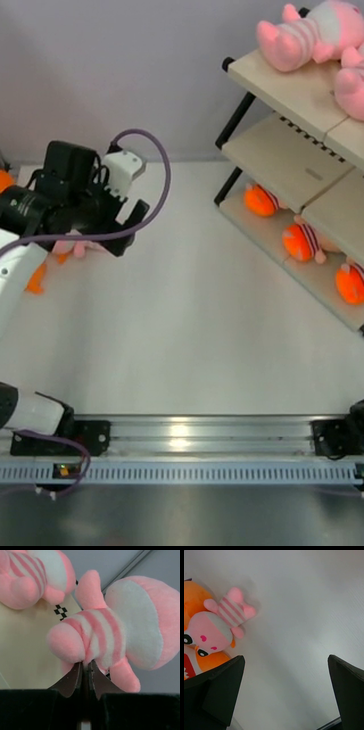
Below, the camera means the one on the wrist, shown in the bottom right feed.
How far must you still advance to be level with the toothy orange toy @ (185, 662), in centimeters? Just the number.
13.0
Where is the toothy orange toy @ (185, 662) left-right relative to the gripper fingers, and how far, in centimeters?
28.1 left
